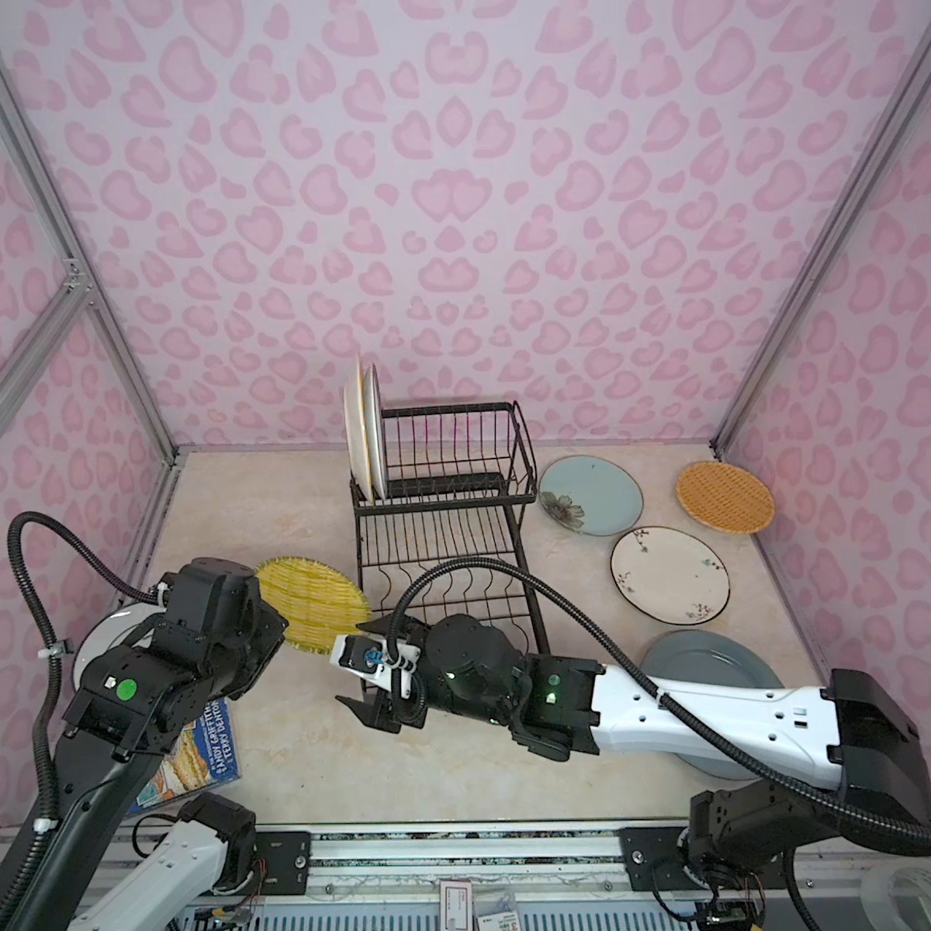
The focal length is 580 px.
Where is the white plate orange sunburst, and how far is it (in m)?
(377, 457), 0.917 m
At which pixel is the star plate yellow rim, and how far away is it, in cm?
(354, 399), 72.5 cm
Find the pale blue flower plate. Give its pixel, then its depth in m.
(593, 496), 1.132 m
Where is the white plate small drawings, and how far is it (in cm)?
(666, 573), 102.4 cm
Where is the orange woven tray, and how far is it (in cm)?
(727, 498), 112.7 cm
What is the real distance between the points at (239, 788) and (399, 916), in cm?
26.8
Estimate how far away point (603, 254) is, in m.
0.955
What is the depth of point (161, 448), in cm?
122.9
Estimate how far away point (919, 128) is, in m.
0.775
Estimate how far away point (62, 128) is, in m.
0.803
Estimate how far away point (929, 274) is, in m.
0.769
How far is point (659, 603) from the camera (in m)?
0.972
